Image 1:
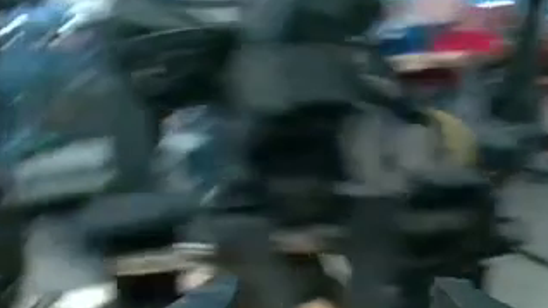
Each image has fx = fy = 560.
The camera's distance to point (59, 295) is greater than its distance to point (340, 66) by 40.7 centimeters.
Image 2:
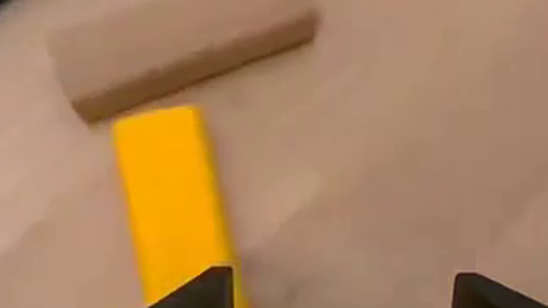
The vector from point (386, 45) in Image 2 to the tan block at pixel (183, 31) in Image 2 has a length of 6.2 centimeters.
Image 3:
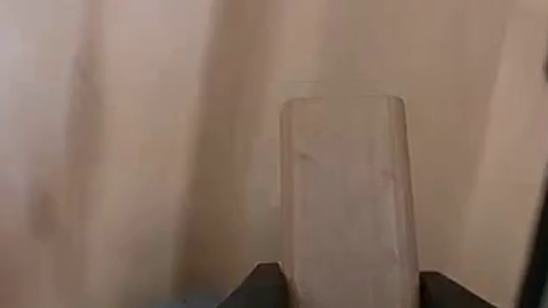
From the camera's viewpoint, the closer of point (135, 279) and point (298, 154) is point (298, 154).
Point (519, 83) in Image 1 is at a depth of 77.2 centimeters.
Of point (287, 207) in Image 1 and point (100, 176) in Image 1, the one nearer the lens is point (287, 207) in Image 1.
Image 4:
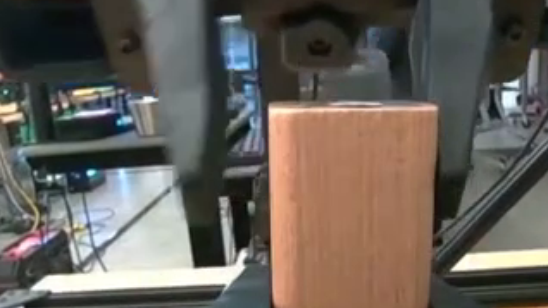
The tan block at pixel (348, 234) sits 8.5 centimeters from the camera.
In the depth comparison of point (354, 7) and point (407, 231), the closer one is point (407, 231).
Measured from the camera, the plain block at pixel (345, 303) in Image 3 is 9.3 centimeters away.
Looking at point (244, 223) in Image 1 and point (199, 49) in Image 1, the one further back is point (199, 49) in Image 1.
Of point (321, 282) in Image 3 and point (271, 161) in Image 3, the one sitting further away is point (271, 161) in Image 3.
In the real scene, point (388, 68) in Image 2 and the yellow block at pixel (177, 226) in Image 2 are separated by 8.0 centimeters, point to point.
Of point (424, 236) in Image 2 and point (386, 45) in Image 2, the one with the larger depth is point (386, 45) in Image 2.
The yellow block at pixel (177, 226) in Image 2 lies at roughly 14.1 centimeters from the camera.
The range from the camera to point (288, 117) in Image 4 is 8.3 centimeters.
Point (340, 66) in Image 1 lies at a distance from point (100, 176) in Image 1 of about 105.1 centimeters.
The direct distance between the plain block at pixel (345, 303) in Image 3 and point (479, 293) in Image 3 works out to 21.8 centimeters.
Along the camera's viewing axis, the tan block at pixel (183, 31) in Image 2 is 15.9 centimeters out.
